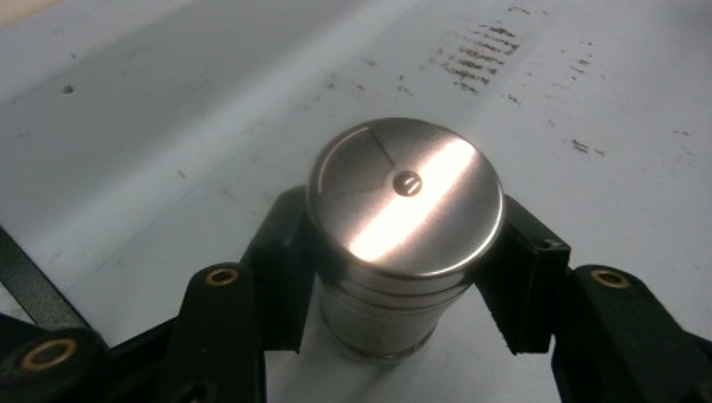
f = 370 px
Give me the depth of the spot at <602, 188>. [inches] Return JSON.
Answer:
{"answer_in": 6.8}
Check whether the distance from the camera to the spot at <69, 247> is below 8 inches. Return JSON.
Answer:
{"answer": true}
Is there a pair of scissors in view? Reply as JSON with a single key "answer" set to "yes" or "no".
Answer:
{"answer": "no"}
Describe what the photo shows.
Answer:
A shiny metal cylinder with a round top sits between the black jaws of a gripper. Beneath it is a pale, whitish surface with dark scuffs and smudges, and a bright streak of light reflects off the metal top.
Camera distance of the short brushed-steel cylindrical canister at pixel <405, 202>? [inches] Return JSON.
Answer:
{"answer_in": 2.5}
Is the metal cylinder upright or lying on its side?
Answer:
The metal cylinder is standing upright.
